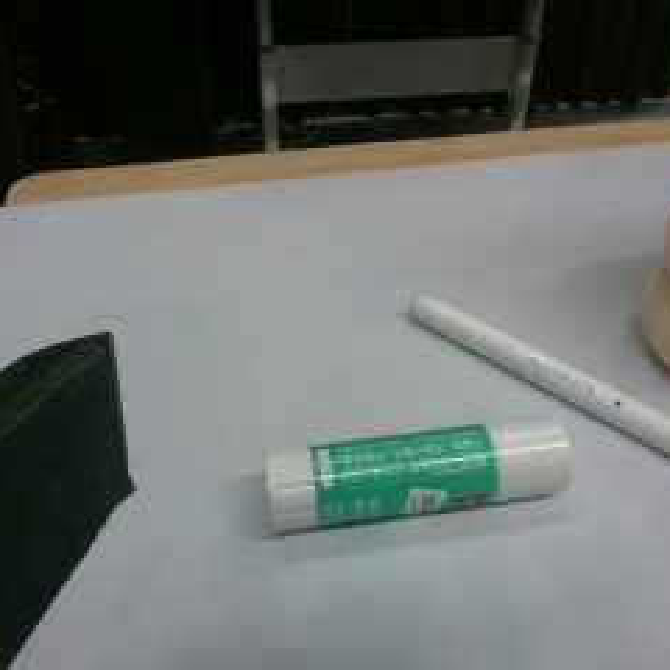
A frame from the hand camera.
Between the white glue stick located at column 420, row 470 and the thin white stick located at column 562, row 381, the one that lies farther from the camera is the thin white stick.
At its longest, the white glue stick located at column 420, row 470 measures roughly 9.7 cm.
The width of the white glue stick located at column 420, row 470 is 2.6 cm.
